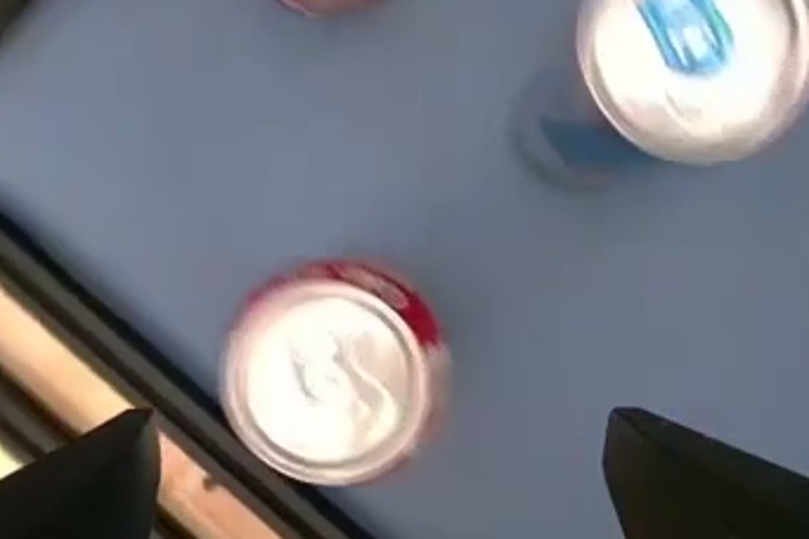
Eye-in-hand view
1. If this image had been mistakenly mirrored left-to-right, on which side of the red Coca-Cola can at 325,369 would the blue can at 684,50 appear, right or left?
left
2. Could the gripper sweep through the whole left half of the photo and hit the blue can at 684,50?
no
